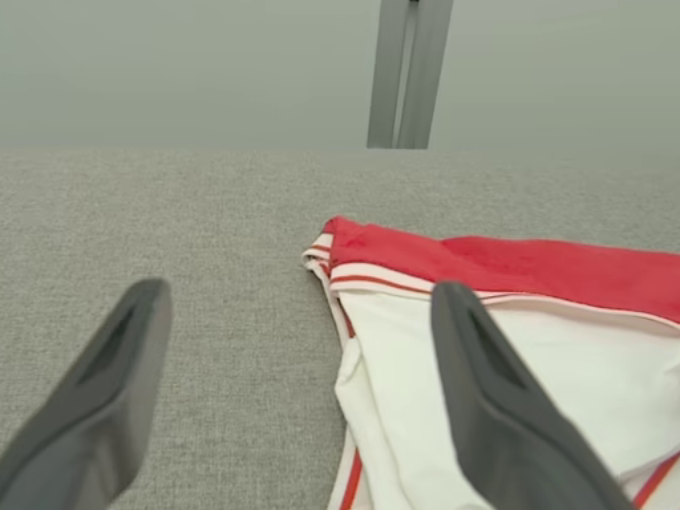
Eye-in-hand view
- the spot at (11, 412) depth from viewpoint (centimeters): 24.5
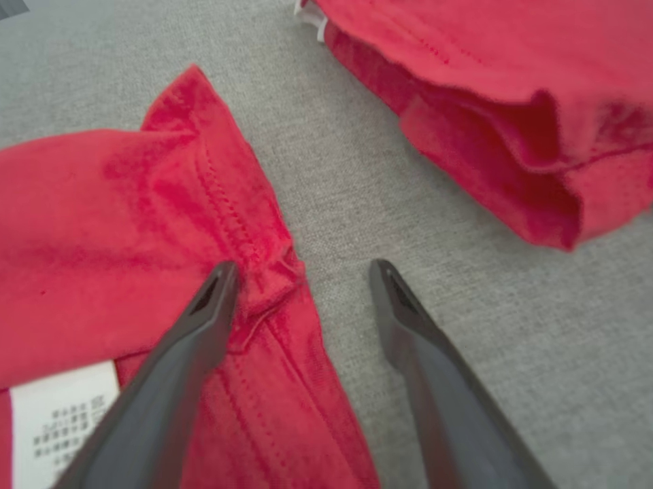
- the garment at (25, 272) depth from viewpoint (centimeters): 8.7
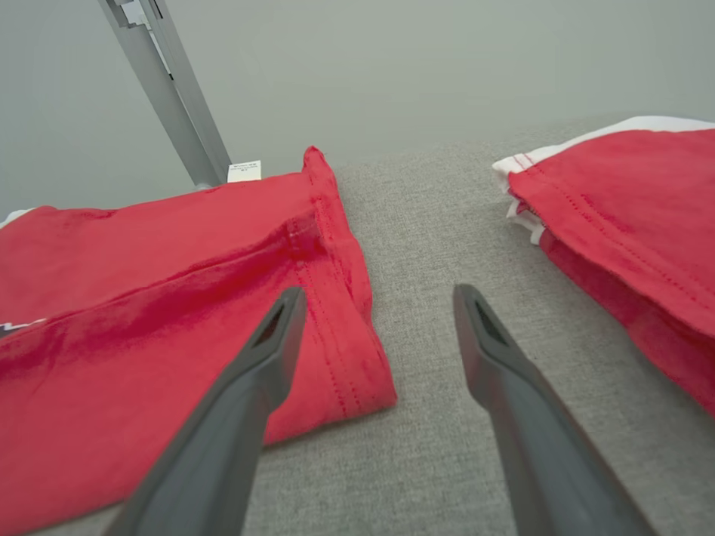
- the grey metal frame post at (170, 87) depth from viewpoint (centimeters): 52.3
